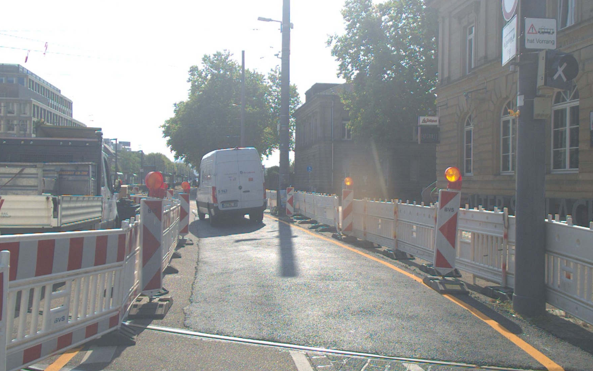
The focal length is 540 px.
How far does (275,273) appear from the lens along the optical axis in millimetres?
8536

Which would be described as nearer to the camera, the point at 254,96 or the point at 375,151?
the point at 375,151

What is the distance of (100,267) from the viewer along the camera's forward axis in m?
4.74

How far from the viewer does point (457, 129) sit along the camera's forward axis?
25.2 metres

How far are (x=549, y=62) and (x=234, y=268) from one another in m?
13.5

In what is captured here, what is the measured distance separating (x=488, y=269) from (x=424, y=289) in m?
1.13

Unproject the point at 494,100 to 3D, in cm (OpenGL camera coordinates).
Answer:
(765, 313, -2079)

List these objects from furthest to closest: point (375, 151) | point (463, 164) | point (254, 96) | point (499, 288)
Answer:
point (254, 96) > point (375, 151) > point (463, 164) > point (499, 288)

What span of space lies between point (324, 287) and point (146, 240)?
2454 mm

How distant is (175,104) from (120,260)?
75.7m

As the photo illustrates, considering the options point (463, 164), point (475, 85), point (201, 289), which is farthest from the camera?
point (463, 164)

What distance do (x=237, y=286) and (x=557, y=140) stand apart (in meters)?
14.4

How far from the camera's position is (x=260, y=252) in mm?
11521

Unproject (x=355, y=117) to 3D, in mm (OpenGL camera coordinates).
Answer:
(5366, 5888, -48931)

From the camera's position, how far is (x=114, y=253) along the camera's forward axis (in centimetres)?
503

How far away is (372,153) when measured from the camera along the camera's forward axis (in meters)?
54.9

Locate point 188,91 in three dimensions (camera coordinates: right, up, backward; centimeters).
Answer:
(-1584, 1320, -7943)

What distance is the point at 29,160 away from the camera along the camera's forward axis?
10.2 meters

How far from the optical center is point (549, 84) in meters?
17.7

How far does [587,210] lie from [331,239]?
26.7 feet

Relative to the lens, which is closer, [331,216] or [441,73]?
[331,216]

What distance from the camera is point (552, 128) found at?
17911mm

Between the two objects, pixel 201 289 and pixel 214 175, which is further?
pixel 214 175
